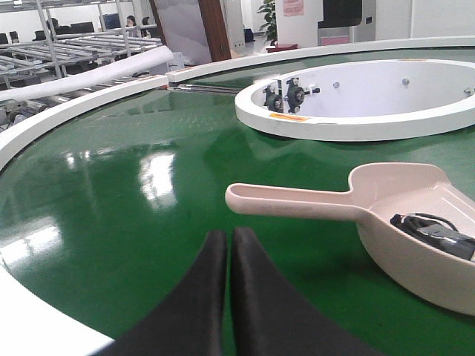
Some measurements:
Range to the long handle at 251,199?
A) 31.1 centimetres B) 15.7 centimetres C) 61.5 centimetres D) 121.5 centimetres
A)
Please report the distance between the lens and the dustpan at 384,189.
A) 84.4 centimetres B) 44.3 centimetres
B)
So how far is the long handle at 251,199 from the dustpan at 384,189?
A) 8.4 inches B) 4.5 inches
A)
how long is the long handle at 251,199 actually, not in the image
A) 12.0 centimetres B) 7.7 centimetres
A)
